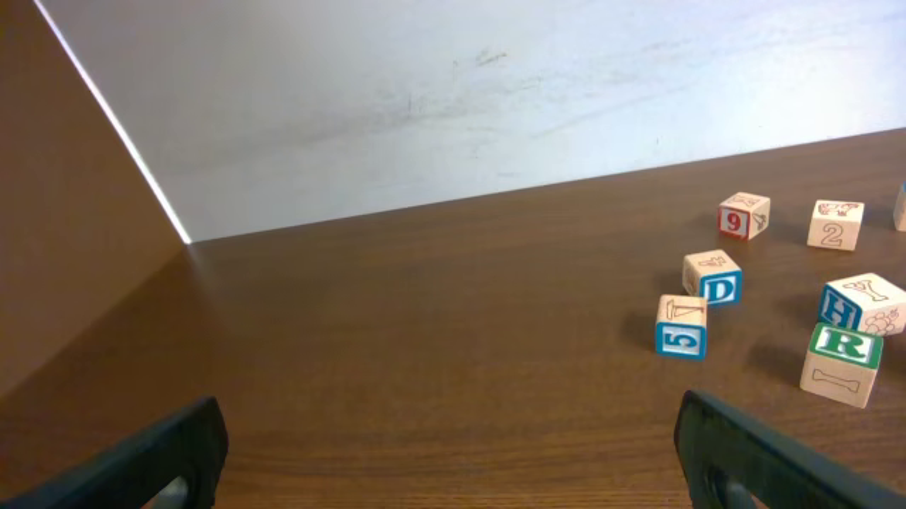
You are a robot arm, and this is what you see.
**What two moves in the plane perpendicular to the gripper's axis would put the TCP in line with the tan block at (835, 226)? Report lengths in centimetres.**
The in-plane displacement from the gripper axis to the tan block at (835, 226) amounts to 30.4 centimetres right and 6.6 centimetres down.

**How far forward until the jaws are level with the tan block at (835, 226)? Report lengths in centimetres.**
Around 26.5 centimetres forward.

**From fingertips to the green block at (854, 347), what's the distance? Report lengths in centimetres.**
Distance is 27.6 centimetres.

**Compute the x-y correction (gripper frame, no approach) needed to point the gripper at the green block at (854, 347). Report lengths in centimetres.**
It's 22.4 centimetres right and 8.6 centimetres down in the gripper's frame.

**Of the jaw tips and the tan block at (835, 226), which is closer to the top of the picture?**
The tan block at (835, 226) is closer to the top edge than the jaw tips.

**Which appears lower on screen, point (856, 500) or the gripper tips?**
Point (856, 500) is lower in the image.

